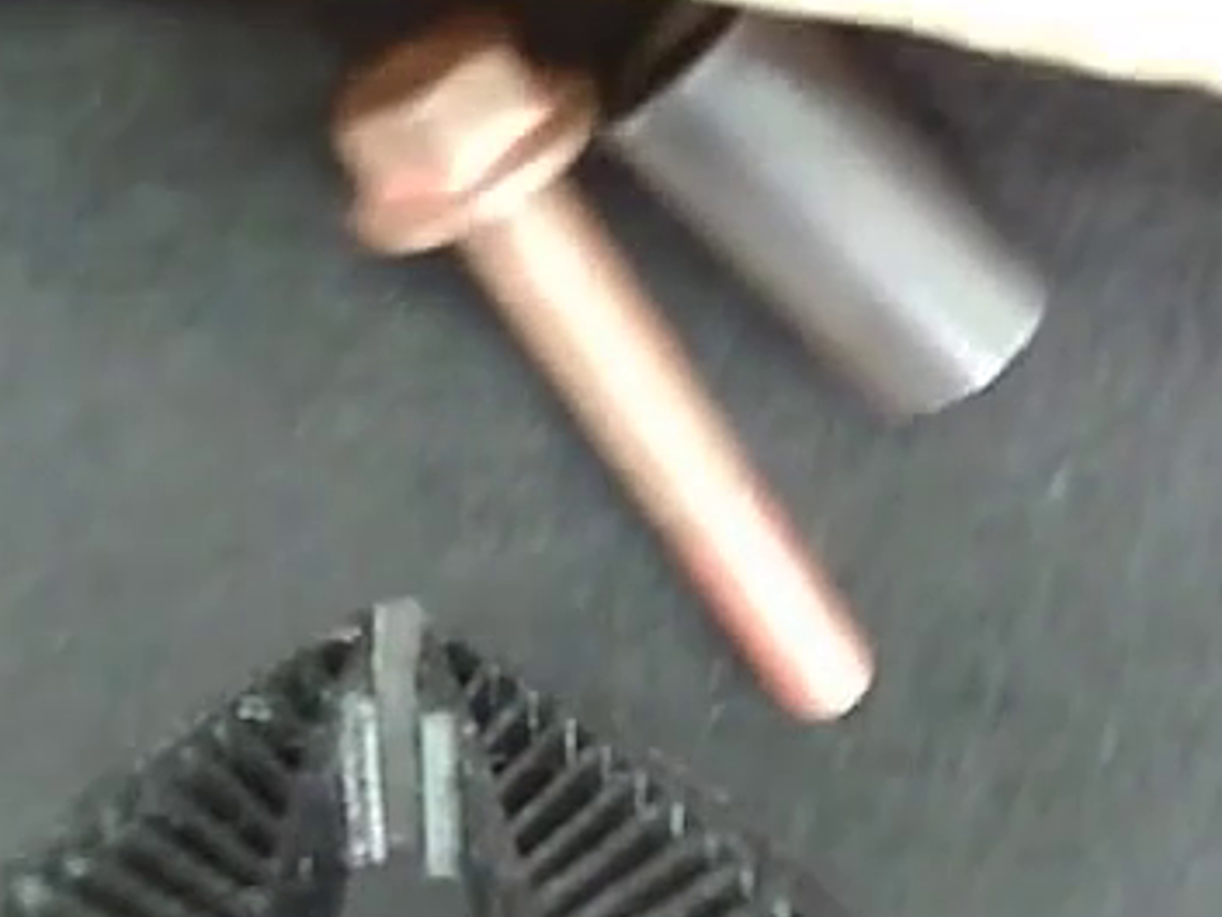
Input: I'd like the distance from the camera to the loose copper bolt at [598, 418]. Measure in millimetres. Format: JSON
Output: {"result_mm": 127}
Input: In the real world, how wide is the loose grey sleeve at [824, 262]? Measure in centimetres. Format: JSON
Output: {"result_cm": 1.7}
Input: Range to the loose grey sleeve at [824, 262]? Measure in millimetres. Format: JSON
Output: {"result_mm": 118}
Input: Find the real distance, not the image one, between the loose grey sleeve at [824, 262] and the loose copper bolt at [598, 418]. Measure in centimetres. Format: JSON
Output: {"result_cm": 2.2}
